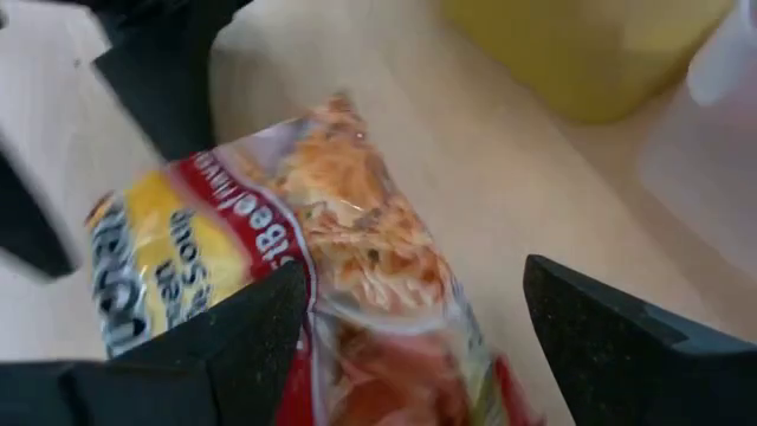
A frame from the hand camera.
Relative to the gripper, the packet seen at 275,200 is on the left.
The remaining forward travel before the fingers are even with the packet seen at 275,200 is 16 mm.
